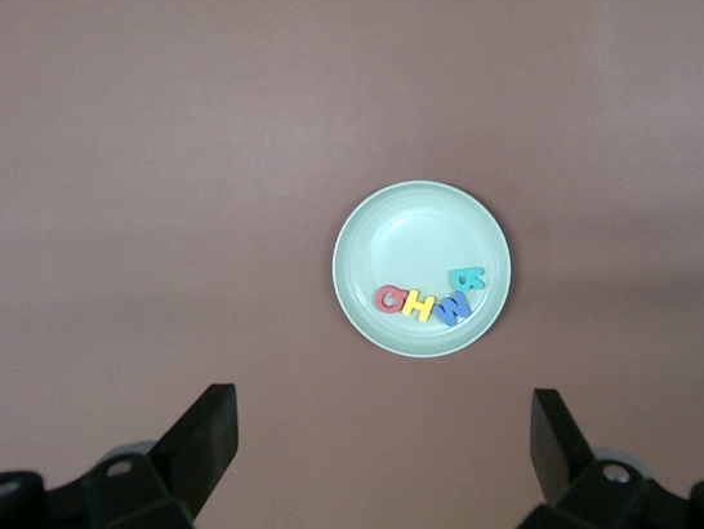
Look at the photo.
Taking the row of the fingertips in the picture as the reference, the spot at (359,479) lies below it.
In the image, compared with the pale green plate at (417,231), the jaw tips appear lower.
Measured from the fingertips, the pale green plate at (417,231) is 415 mm away.
